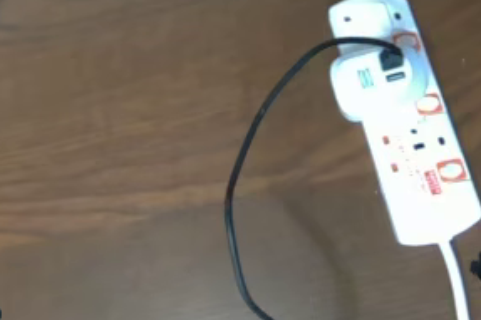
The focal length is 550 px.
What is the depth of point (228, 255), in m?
0.462
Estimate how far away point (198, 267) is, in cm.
46.5
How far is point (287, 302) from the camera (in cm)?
43.9
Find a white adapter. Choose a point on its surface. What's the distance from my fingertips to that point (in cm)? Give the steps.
Where the fingertips would meet: pixel (196, 289), depth ~ 9.5 cm
White adapter: pixel (387, 91), depth ~ 41.0 cm
Ahead = object depth - fingertip depth = 41.0 - 9.5 = 31.5 cm
Right of the fingertips ~ 14.4 cm
Down from the fingertips ~ -3.3 cm
Distance = sqrt(ahead**2 + right**2 + down**2) = sqrt(31.5**2 + 14.4**2 + (-3.3)**2) = 34.8 cm
